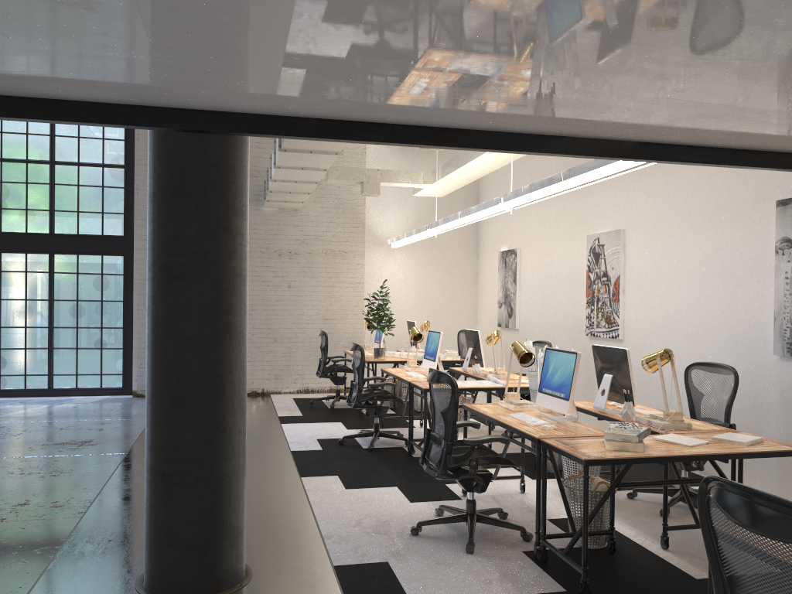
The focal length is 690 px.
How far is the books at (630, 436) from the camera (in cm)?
384.3
